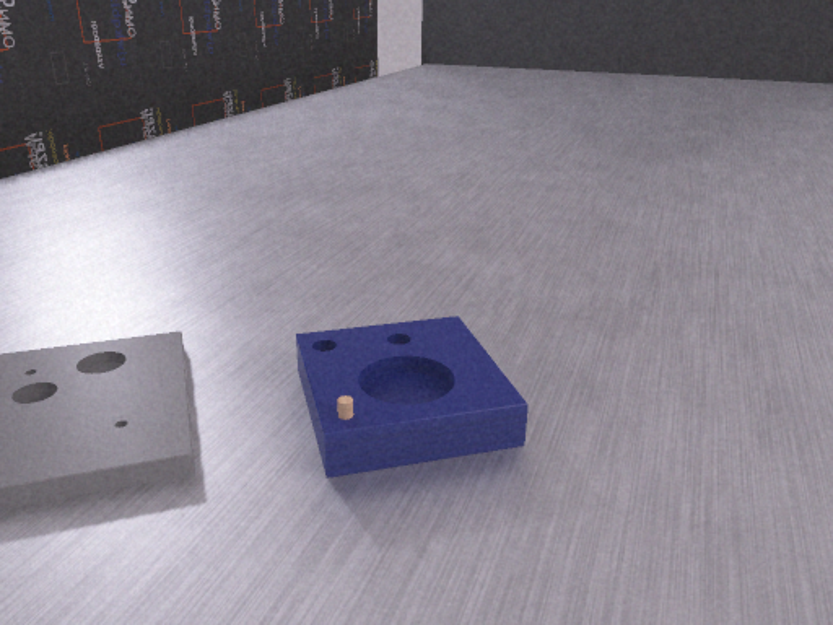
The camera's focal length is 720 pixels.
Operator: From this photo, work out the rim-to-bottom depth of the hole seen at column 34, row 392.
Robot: approx. 0.8 cm
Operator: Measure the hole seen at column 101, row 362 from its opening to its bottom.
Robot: approx. 0.6 cm
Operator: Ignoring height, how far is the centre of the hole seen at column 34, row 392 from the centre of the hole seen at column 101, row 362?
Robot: approx. 3.3 cm
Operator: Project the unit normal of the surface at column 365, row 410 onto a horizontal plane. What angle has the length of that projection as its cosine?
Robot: approx. 90°
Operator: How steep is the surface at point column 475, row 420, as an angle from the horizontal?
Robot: approx. 89°
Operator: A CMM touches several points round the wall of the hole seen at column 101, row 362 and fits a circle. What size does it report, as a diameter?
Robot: approx. 2.2 cm
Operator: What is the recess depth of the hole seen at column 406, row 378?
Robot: approx. 0.8 cm
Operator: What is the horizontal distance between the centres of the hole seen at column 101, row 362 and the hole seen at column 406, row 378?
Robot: approx. 14.9 cm
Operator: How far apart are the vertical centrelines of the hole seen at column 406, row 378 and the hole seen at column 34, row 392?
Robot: approx. 16.3 cm
